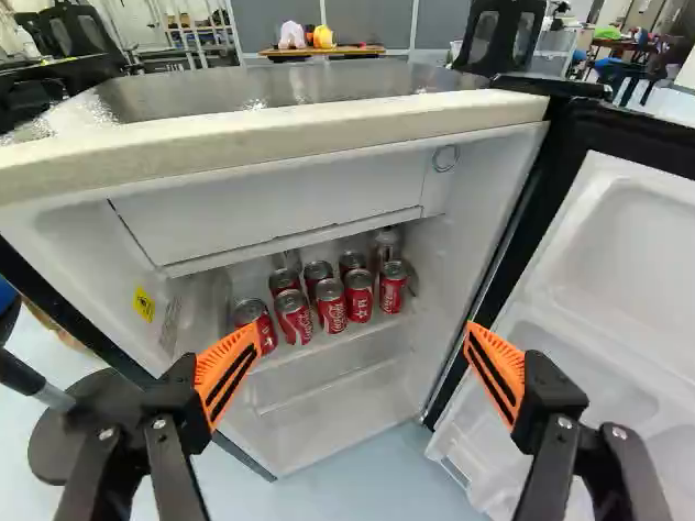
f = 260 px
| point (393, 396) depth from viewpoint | 0.76 m |
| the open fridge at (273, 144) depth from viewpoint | 0.18 m |
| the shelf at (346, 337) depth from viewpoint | 0.50 m |
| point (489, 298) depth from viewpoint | 0.37 m |
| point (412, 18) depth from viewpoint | 2.44 m |
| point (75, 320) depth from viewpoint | 0.21 m |
